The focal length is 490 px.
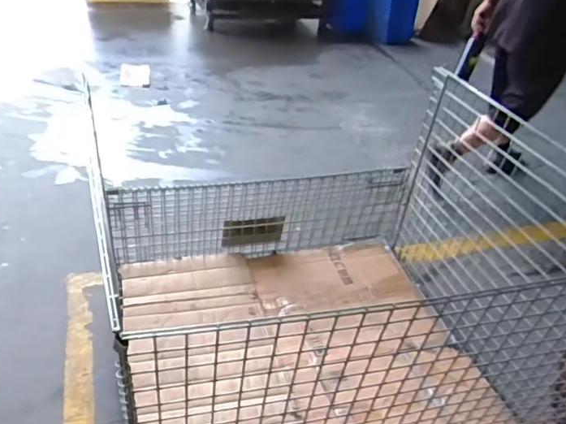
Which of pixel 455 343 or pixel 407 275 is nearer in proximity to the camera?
pixel 455 343

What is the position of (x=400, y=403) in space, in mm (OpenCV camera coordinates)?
(258, 428, 1095)

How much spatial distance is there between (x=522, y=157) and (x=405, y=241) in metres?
0.645

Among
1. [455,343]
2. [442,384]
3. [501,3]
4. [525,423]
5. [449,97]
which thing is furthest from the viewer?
[501,3]

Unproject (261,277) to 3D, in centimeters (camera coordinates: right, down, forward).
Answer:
(-8.7, 26.0, 191.1)

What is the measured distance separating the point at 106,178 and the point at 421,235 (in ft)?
5.558

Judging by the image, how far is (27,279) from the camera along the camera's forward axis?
1.981m

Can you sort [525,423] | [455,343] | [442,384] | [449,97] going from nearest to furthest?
[455,343] → [442,384] → [525,423] → [449,97]

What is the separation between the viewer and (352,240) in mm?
2183

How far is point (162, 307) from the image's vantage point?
66.20 inches

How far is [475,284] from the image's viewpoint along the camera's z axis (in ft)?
5.658

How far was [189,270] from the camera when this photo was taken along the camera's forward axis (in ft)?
6.205

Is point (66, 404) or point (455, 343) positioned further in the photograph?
point (66, 404)

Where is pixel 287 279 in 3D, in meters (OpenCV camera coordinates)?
(0.011, 0.275, 1.956)

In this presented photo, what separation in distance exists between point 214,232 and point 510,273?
1.006 meters

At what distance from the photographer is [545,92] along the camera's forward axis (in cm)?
249.7

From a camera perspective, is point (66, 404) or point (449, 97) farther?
point (449, 97)

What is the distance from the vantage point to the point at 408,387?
1061 millimetres

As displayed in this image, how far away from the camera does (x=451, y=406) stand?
46.21 inches

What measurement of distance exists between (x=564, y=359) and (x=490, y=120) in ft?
2.356

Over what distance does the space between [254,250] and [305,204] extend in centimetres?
28.1

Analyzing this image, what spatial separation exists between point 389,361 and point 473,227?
0.909m

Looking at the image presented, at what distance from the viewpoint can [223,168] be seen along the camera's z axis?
275.7 centimetres
